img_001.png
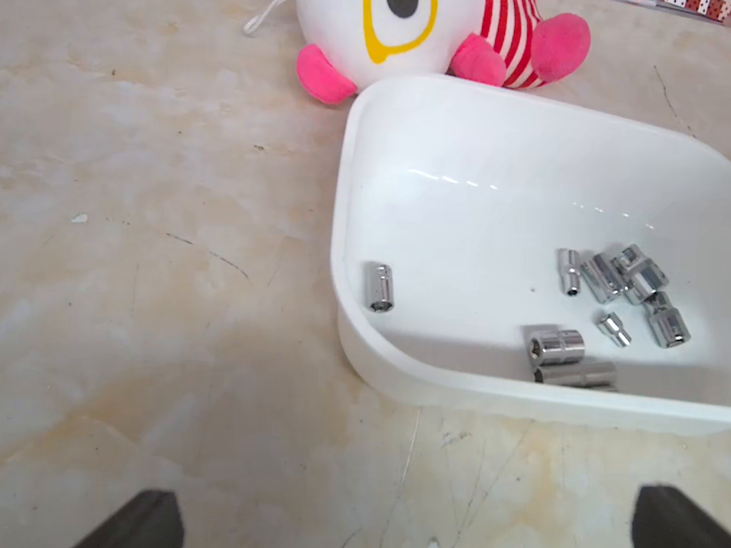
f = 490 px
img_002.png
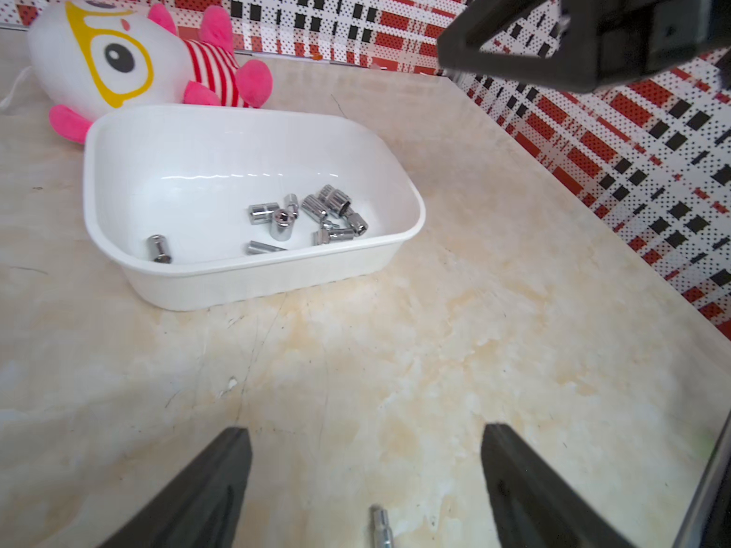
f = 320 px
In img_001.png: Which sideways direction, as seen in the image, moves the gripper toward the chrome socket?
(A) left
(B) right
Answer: B
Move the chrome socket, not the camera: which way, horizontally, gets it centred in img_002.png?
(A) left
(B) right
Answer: B
